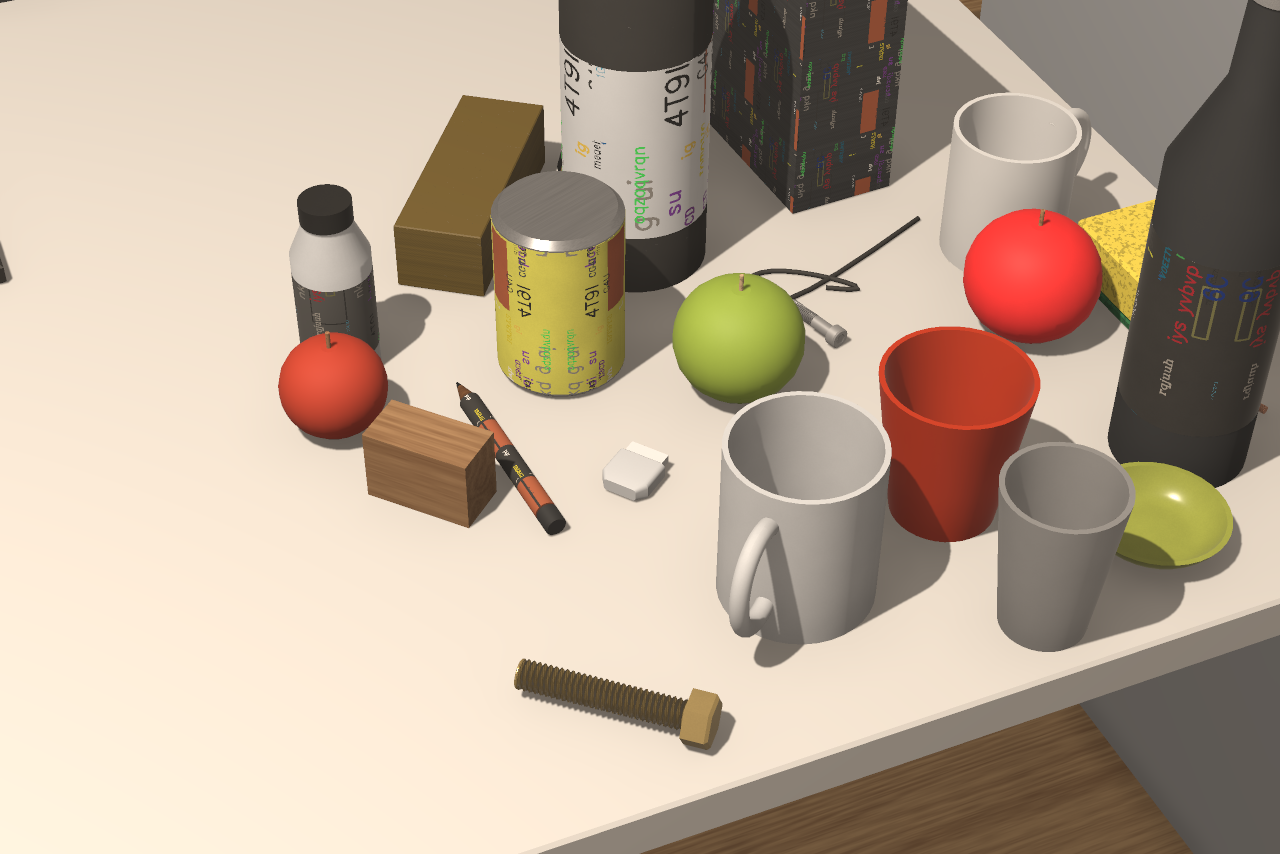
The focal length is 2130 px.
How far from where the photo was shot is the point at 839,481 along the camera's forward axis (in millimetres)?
1097

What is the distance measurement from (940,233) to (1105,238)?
107 millimetres

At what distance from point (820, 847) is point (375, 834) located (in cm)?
106.1

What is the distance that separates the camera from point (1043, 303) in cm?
120.6

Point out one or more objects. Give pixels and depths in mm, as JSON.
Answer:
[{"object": "bowl", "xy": [1173, 518], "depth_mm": 1136}, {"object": "mug", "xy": [1009, 181], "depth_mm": 1249}]

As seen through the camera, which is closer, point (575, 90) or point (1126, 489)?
point (1126, 489)

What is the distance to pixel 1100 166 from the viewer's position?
1391 mm

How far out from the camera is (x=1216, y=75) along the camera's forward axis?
163.2 cm

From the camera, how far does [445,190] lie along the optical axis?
128.9cm

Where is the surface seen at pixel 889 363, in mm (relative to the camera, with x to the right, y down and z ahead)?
(130, -33, 1104)

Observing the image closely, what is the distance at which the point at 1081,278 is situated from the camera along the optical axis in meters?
1.208

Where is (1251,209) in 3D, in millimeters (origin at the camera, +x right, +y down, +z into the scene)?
(298, -106, 1035)

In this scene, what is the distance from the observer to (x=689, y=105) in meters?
1.214

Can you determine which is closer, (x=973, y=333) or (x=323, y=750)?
(x=323, y=750)

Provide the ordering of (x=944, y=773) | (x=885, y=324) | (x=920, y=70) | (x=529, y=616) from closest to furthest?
(x=529, y=616)
(x=885, y=324)
(x=920, y=70)
(x=944, y=773)

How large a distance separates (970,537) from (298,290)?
39.4 cm

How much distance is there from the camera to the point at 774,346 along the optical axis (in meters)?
1.168

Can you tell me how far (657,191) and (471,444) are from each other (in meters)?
0.215
